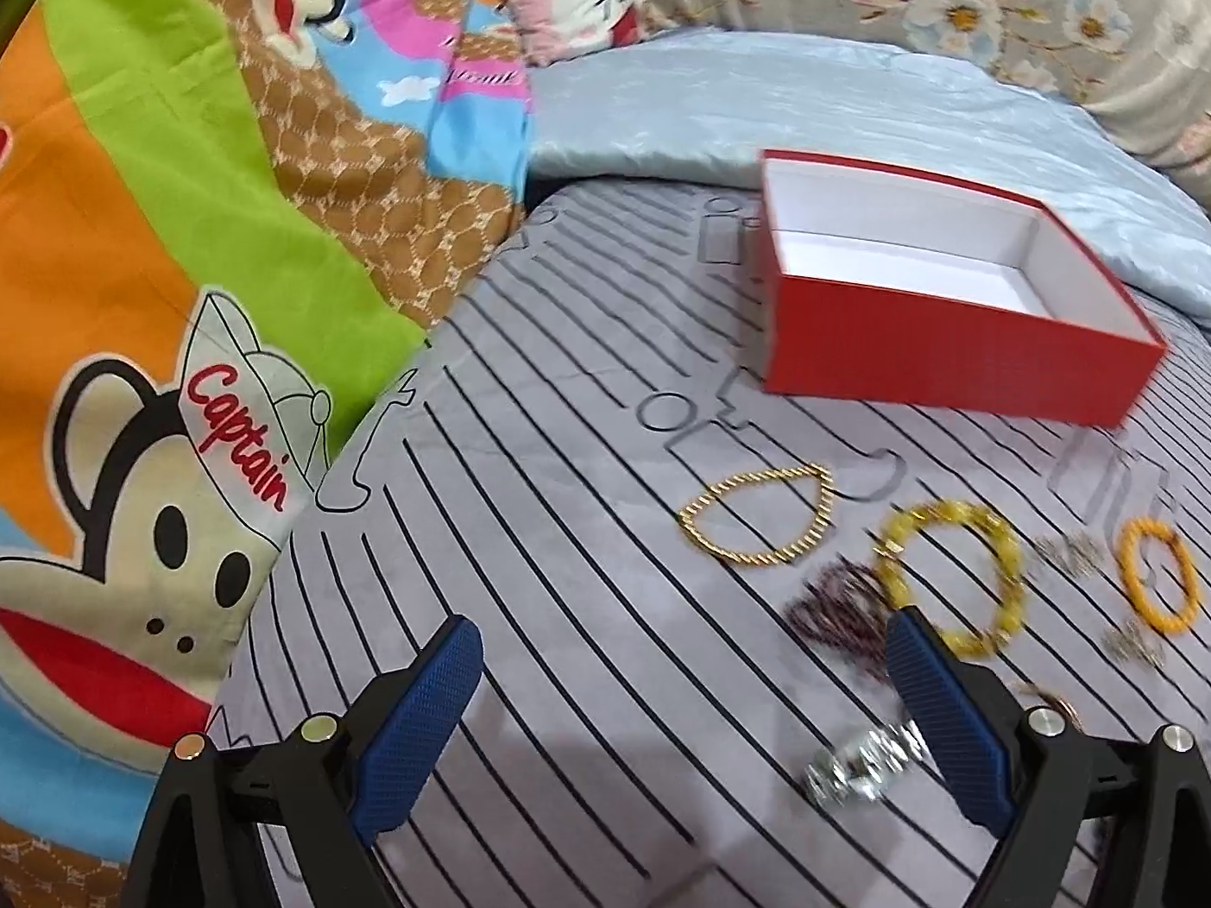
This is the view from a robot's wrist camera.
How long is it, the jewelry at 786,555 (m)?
0.062 metres
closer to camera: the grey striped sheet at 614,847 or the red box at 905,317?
the grey striped sheet
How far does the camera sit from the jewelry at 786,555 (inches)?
7.9 inches
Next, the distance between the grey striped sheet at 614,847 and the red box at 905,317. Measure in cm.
23.0 centimetres
